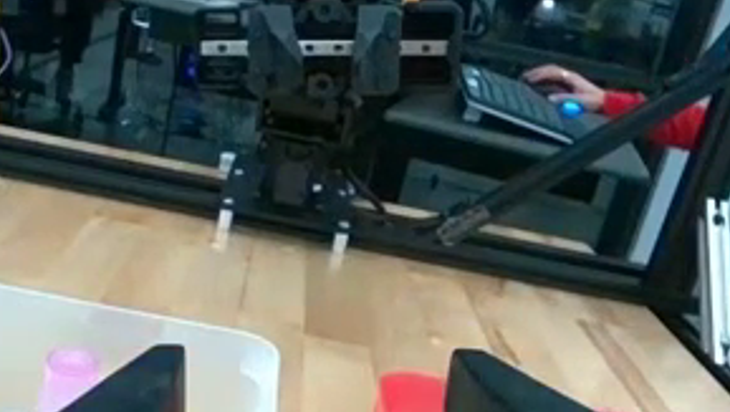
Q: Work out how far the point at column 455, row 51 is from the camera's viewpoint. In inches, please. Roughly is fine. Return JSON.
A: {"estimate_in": 23}
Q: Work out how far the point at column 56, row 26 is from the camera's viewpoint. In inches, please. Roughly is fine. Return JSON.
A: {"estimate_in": 112}
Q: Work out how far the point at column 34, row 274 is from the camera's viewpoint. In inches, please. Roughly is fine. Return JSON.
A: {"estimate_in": 21}
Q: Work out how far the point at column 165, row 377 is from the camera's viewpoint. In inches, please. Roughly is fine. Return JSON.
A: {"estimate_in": 4}
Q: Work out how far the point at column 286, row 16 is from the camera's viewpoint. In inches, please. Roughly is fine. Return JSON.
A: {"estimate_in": 22}
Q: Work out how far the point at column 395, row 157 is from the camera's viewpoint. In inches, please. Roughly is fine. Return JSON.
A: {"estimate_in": 45}
